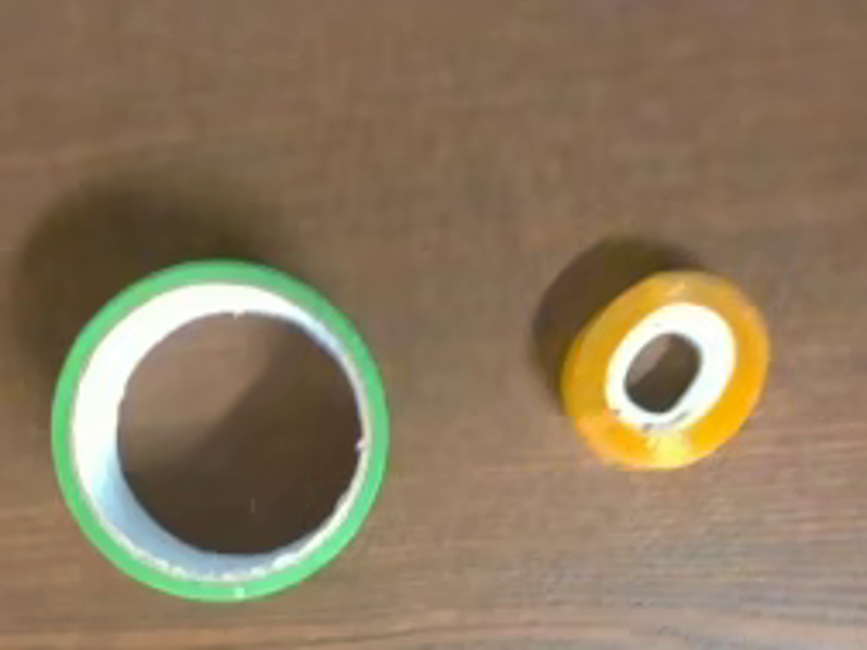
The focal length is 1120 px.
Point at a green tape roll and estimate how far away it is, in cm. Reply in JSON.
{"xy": [204, 290], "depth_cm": 30.2}
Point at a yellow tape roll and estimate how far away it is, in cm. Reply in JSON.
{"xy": [679, 307], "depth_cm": 31.9}
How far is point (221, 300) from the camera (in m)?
0.31
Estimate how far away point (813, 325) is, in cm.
33.5
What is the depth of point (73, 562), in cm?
34.8
